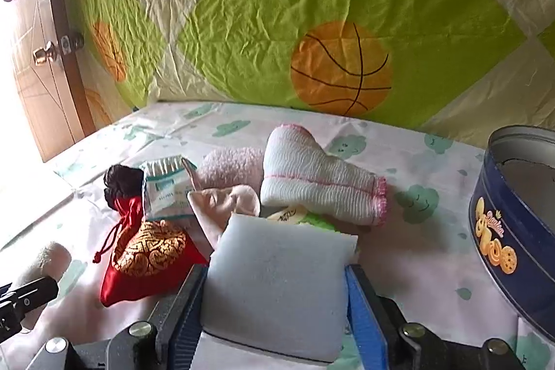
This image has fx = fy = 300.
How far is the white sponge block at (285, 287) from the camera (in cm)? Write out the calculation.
Real size ≈ 5.4 cm
Edge pixels: (207, 272), (347, 300)
Size in the image = sqrt((347 - 207)^2 + (300 - 272)^2) = 143 px
Depth = focal length * real size / size in the image = 300 * 5.4 / 143 = 11.3 cm
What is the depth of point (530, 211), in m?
0.139
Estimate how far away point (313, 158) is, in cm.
25.3
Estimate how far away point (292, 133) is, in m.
0.283
